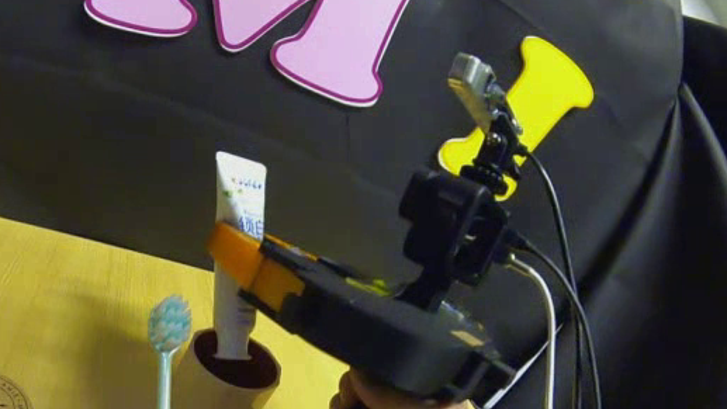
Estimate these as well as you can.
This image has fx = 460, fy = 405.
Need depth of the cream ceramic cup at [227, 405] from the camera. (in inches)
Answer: 10.8 inches
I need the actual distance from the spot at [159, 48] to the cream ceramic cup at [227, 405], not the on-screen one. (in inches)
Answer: 16.6 inches
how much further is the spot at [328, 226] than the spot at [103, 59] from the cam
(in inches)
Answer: 9.1 inches
